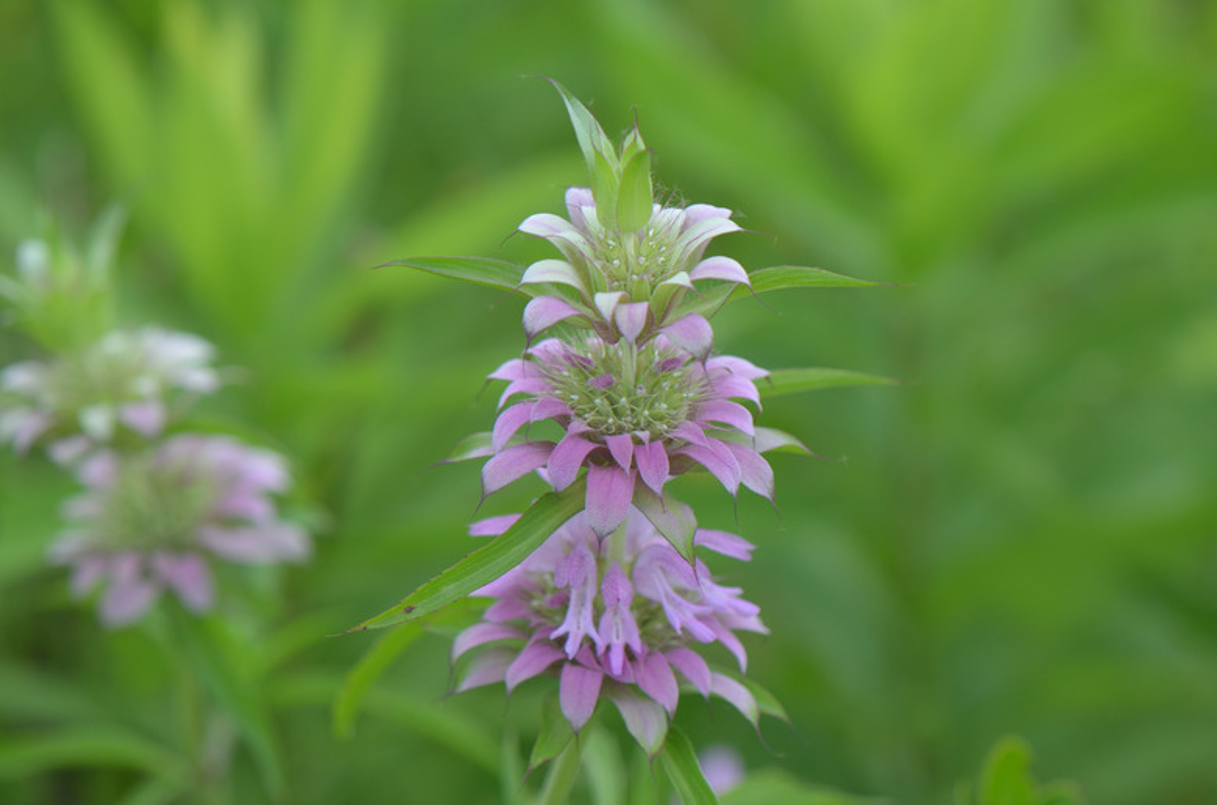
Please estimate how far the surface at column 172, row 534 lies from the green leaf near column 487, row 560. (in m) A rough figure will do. It's about 0.17 m.
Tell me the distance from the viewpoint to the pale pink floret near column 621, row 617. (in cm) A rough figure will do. 28 cm or so.
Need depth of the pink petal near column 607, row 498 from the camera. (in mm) Its depth is about 260 mm.
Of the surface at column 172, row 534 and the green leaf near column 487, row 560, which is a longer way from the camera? The surface at column 172, row 534 is further.
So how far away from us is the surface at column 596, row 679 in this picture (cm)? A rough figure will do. About 28 cm from the camera.
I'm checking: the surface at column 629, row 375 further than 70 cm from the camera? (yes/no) No.
